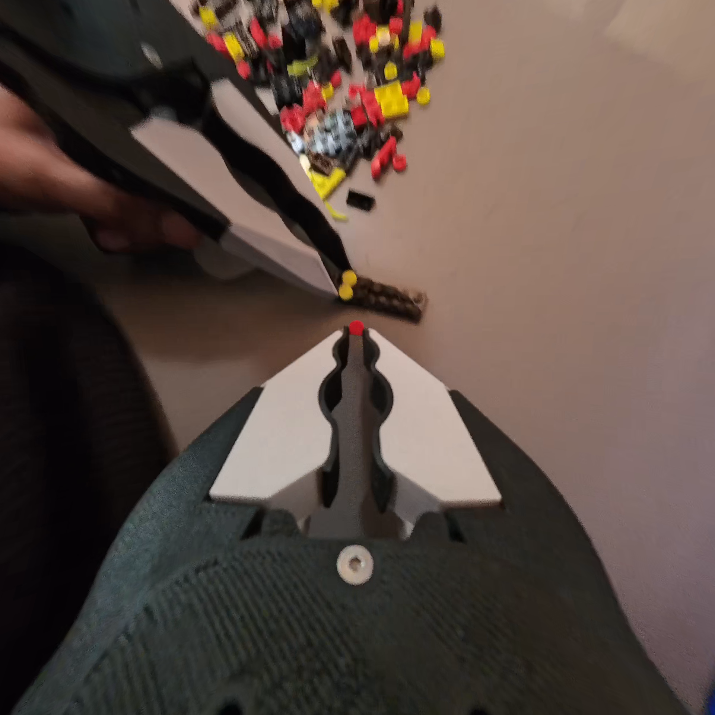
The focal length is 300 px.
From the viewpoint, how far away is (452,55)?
187mm

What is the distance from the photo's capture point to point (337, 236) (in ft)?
0.525

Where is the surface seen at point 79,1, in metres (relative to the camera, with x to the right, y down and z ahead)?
(-0.092, -0.118, 0.100)

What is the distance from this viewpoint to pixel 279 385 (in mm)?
95

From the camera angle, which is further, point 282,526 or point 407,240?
point 407,240

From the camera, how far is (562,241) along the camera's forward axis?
6.56 inches

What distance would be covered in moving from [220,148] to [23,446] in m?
0.165

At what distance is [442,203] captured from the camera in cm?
17.8

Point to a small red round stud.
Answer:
[356, 327]

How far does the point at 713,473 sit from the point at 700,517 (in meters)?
0.022

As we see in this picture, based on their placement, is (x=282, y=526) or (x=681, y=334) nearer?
(x=282, y=526)

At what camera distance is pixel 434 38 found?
186mm

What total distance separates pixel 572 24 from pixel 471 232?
0.460 ft

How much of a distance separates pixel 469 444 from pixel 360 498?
109 millimetres

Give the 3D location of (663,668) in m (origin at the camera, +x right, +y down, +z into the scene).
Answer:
(0.141, 0.143, 0.138)

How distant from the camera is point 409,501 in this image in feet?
0.229

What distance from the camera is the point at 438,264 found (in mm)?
175

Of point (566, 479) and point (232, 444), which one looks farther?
point (566, 479)
